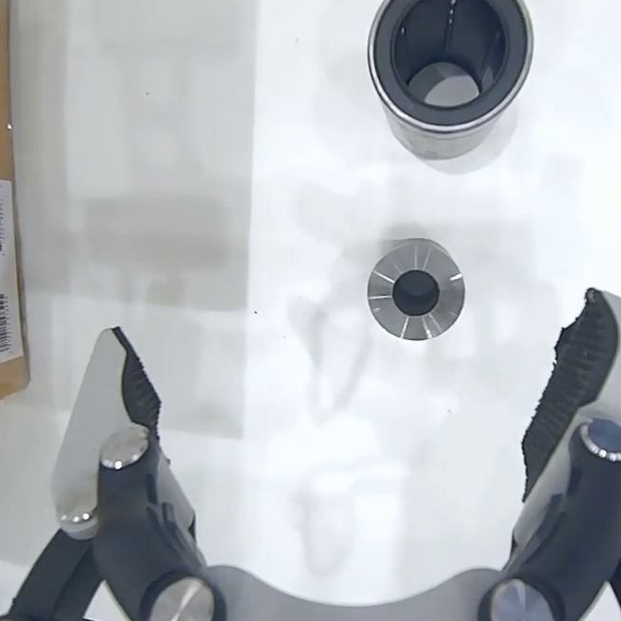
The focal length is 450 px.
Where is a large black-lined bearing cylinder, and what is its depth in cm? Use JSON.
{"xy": [452, 43], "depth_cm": 17.7}
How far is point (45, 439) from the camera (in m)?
0.275
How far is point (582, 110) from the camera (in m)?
0.195
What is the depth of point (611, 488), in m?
0.073
